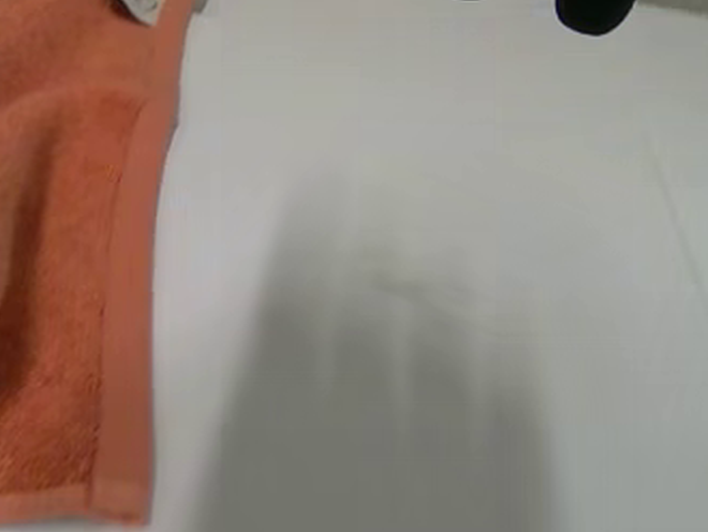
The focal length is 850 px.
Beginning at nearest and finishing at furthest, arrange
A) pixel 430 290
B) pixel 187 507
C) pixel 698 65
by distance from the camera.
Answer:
pixel 187 507, pixel 430 290, pixel 698 65

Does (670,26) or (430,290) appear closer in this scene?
(430,290)

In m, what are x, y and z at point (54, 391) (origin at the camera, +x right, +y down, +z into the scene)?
(-0.082, 0.035, 0.224)

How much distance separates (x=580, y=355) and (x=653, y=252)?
76 mm

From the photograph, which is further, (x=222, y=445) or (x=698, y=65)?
(x=698, y=65)

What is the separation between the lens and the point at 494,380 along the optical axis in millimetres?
269

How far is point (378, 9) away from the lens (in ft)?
1.619

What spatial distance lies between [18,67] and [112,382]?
0.552 ft

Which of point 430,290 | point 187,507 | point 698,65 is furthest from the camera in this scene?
point 698,65

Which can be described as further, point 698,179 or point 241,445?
point 698,179

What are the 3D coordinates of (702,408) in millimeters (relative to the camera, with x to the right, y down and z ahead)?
(105, 43, 279)

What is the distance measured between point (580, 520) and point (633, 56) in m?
0.335

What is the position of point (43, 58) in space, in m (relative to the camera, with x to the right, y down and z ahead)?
(-0.133, -0.090, 0.347)

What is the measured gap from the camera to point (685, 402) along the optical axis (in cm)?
27.9

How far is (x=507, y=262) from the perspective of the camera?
319 millimetres

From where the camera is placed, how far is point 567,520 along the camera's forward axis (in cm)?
23.4

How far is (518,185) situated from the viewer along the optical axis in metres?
0.361

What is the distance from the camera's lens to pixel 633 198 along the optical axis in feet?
1.217

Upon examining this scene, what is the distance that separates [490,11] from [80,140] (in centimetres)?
29.0

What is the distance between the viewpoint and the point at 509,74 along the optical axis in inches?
17.65

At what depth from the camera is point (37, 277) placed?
10.01 inches

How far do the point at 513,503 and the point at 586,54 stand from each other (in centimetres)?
32.0

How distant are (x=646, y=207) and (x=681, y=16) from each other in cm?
26.3
